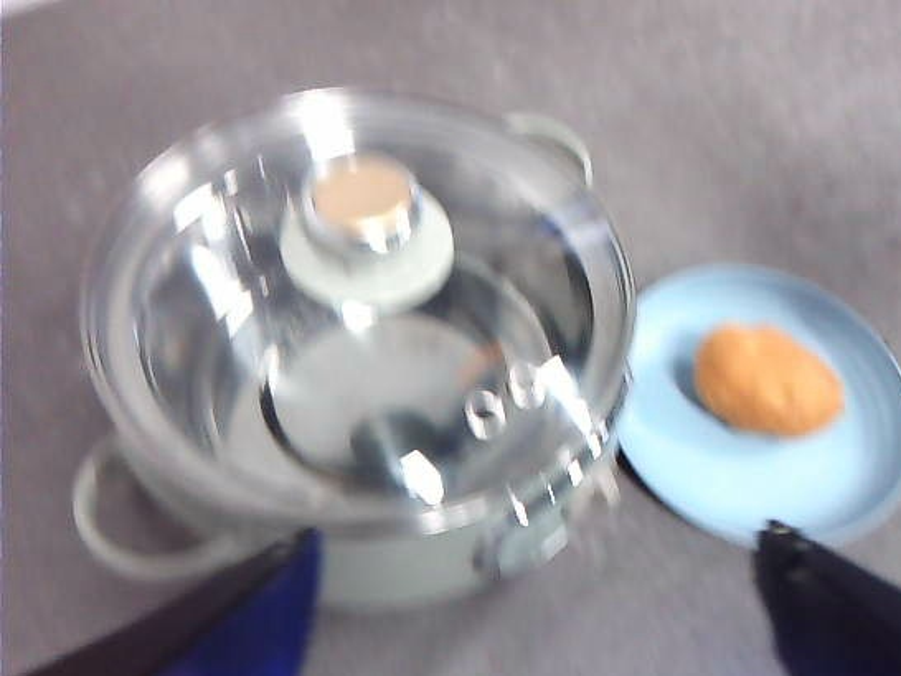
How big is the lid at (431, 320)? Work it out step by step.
Real size ≈ 24.0 cm
Opposite edges: (92, 280), (628, 344)
Size in the image = √((628 − 92)² + (344 − 280)²) = 540 px
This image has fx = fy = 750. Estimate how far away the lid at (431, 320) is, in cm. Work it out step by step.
Depth = focal length × real size ÷ size in the image = 750 × 24.0 ÷ 540 = 33.3 cm
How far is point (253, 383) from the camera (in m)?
0.414
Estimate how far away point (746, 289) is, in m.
0.522
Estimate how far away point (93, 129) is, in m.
0.546
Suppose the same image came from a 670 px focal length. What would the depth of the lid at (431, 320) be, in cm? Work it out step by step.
Depth = focal length × real size ÷ size in the image = 670 × 24.0 ÷ 540 = 29.8 cm
